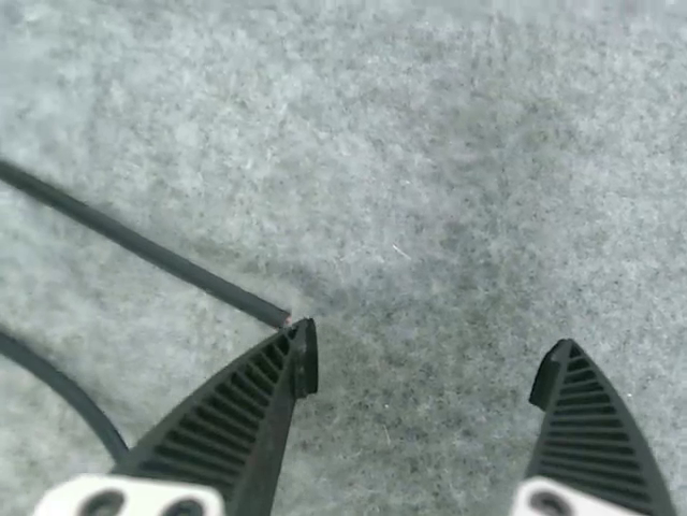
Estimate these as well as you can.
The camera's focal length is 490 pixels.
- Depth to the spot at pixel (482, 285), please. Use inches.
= 6.3
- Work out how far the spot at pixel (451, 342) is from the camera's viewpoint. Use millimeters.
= 157
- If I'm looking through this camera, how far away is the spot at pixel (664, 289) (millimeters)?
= 173
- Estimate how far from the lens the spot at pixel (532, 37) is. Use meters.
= 0.178
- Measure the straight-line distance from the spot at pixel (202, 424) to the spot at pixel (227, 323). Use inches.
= 2.4
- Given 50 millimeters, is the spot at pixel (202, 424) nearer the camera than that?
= No.
